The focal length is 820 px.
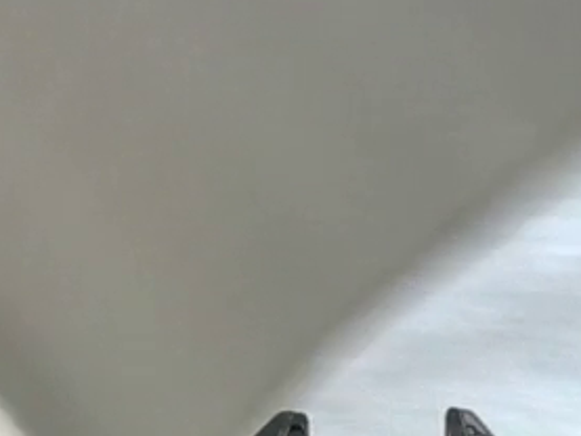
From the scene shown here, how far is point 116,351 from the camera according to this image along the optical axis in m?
0.300

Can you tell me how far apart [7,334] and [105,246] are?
58mm

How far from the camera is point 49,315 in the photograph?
0.310m

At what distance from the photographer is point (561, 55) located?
230 mm

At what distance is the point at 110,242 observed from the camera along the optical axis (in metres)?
0.296

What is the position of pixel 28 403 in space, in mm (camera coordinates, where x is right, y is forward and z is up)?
(-100, 317, -72)

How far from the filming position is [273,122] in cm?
26.8

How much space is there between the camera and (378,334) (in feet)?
0.849

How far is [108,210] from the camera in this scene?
0.970 feet

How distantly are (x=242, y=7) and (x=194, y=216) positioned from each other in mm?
69

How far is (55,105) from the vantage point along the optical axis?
300 mm

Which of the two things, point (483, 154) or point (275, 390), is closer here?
point (483, 154)

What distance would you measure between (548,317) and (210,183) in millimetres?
118

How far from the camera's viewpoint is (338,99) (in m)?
0.258

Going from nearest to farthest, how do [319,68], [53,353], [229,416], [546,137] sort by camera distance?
[546,137]
[319,68]
[229,416]
[53,353]

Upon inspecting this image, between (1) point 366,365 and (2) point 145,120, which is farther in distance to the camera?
(2) point 145,120

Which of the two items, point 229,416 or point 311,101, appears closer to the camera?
point 311,101

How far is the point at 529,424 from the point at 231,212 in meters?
0.118

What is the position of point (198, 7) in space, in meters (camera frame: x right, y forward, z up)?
(-0.029, 0.275, 0.066)

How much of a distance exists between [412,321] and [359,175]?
1.91 inches

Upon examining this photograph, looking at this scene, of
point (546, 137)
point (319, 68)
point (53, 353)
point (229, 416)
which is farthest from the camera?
point (53, 353)

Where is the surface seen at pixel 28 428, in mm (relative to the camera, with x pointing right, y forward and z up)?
(-101, 318, -82)
